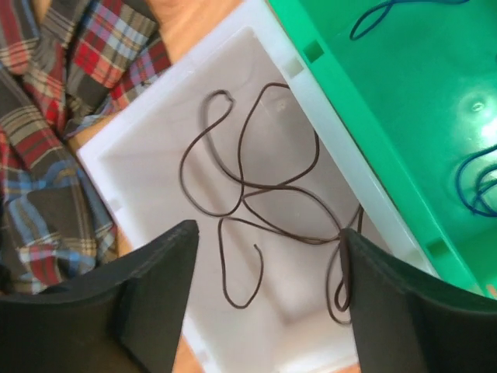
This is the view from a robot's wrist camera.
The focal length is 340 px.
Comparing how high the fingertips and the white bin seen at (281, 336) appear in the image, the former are higher.
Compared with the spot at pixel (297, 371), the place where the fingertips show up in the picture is higher.
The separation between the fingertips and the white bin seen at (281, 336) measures 4.2in.
